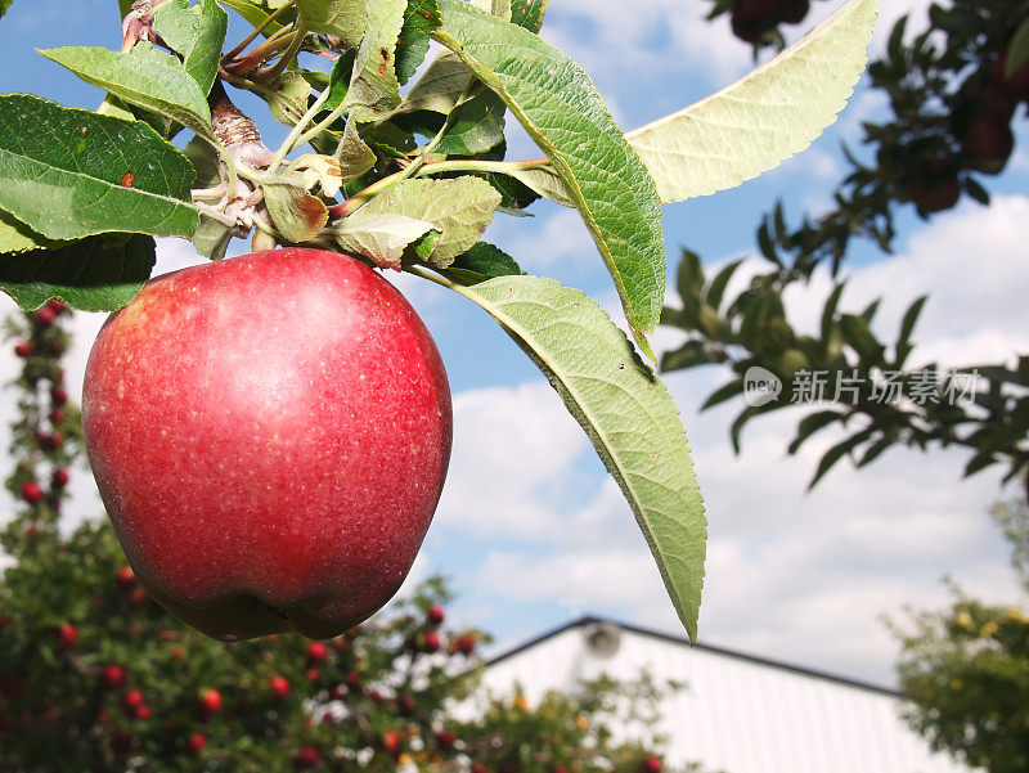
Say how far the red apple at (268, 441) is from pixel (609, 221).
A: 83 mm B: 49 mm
A
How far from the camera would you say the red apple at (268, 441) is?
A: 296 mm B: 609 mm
A
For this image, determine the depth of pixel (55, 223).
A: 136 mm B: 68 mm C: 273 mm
C
